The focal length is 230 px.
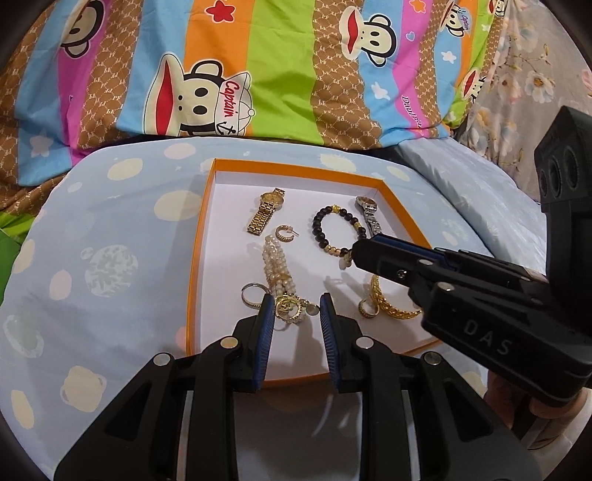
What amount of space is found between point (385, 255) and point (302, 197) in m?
0.151

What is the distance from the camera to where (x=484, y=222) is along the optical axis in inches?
11.85

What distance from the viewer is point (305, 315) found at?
0.505 feet

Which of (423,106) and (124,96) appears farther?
(423,106)

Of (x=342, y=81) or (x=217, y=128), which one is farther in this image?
(x=342, y=81)

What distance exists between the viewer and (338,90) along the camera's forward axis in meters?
0.422

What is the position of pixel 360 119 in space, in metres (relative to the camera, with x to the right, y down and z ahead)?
(0.139, -0.257, 0.422)

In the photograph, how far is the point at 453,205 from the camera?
36.8cm

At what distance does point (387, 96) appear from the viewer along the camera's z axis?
1.597 feet

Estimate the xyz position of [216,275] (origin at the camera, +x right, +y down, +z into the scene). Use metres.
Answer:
(-0.057, 0.025, 0.159)

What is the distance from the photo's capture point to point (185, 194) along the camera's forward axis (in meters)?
0.212

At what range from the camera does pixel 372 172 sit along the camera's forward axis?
1.155 ft

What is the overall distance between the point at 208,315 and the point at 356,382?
0.347 feet

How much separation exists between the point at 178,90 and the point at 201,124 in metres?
0.082

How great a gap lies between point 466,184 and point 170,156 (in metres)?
0.569

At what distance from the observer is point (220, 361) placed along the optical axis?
0.217 feet

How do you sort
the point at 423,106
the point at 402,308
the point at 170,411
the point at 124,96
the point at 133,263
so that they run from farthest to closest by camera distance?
the point at 423,106 → the point at 124,96 → the point at 402,308 → the point at 133,263 → the point at 170,411

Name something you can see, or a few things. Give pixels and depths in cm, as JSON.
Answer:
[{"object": "tray", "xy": [296, 172], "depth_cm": 24.4}, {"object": "pale blue spotted bedsheet", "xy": [111, 237], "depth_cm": 15.3}, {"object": "earring", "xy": [288, 308], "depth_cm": 14.9}]
